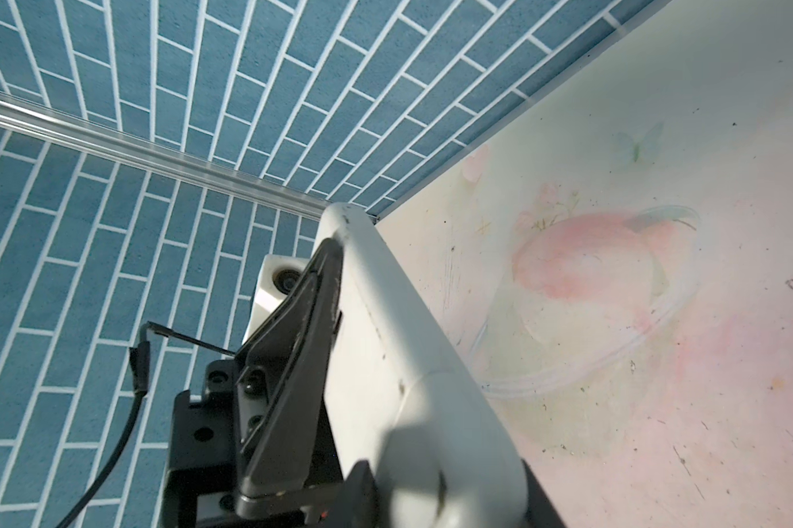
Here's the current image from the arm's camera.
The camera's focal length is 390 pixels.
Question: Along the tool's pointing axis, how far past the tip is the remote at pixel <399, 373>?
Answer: 0.010 m

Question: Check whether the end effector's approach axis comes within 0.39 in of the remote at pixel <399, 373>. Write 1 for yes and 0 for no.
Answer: 0

